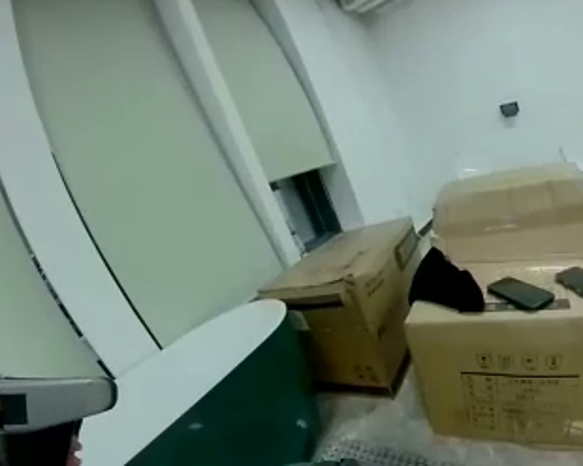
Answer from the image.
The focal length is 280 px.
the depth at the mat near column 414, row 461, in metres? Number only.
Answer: 0.612
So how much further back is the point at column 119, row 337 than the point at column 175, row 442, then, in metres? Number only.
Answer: 0.536
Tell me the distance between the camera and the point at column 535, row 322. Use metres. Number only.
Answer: 0.427
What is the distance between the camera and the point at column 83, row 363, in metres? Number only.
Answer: 1.059
